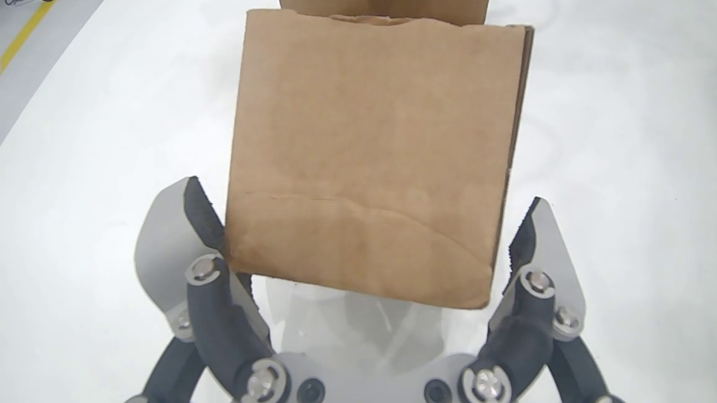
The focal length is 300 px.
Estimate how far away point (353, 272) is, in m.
0.094
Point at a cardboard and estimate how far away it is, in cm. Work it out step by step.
Location: (375, 133)
Opposite edges: (233, 137), (509, 169)
Size in pixels = √((509 − 233)² + (169 − 137)²) = 278 px
Actual size ≈ 8.9 cm
Depth = focal length × actual size / size in pixels = 300 × 8.9 / 278 = 9.6 cm
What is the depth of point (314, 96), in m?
0.095
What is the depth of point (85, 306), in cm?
15.7
